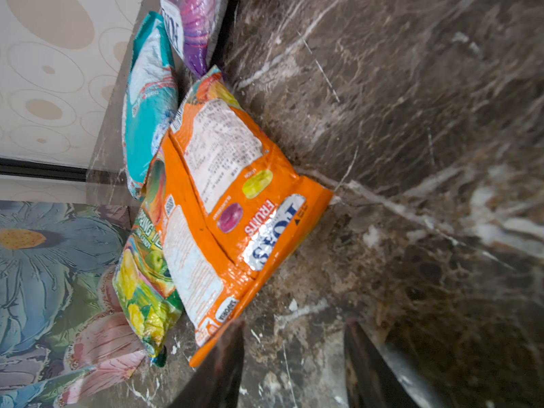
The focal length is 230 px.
Tell me how far into the scene the spot at column 121, row 334 sits, measured from the camera. Give it in meters. No need to be exact. Format: JSON
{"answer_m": 0.28}
Looking at this photo, what's the depth of the spot at column 199, row 257 (meters)? No need to be exact. Format: JSON
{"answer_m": 0.14}
Please tell me the depth of the spot at column 246, row 366 as seen from the camera. Give it in meters. No need to be exact. Format: JSON
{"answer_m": 0.16}
How long would a straight line from the spot at column 246, row 366 to the spot at column 476, row 242 be (meters)? No need to be exact. Format: JSON
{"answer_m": 0.15}
Let me check the distance from the spot at column 121, row 334 to the spot at column 389, row 214. Give it in meters. No need to be exact. Format: JSON
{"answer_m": 0.31}
How far does the spot at column 282, row 63 lie from the point of view of this shot (meters)? No need to be exact. Format: JSON
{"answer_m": 0.15}
Determine whether the spot at column 389, row 214 is positioned at a distance of less than 0.04 m from the camera. Format: JSON
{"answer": false}
depth of the spot at column 476, row 242
Give it in meters. No need to be exact. Format: JSON
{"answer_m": 0.07}
